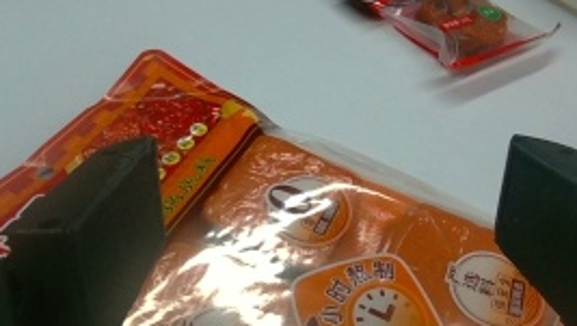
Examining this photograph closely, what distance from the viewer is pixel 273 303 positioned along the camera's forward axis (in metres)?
0.169

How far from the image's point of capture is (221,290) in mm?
172

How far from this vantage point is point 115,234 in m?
0.083

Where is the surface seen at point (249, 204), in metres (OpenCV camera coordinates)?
(-0.016, 0.017, 0.198)

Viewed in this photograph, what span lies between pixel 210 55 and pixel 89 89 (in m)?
0.075

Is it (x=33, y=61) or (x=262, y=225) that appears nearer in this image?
(x=262, y=225)

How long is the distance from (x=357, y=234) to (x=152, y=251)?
4.38 inches

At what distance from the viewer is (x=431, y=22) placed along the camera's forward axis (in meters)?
0.310

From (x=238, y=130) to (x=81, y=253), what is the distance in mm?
164

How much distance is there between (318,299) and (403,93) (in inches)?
6.36

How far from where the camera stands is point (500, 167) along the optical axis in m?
0.252

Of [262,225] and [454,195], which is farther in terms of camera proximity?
[454,195]

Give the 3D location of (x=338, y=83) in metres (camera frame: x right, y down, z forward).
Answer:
(0.031, -0.049, 0.290)

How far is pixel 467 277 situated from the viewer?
0.594 feet

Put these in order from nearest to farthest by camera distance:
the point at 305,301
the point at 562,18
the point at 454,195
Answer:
the point at 305,301 < the point at 454,195 < the point at 562,18

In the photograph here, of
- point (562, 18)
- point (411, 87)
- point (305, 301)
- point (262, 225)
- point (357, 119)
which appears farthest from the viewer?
point (562, 18)

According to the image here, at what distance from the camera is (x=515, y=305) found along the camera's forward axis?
173mm

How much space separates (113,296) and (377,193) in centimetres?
14.8

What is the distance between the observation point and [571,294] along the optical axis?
0.083m

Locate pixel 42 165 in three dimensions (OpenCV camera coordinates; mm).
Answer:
(-113, 1, 218)

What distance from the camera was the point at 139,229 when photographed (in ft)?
0.300

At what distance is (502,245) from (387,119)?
175mm
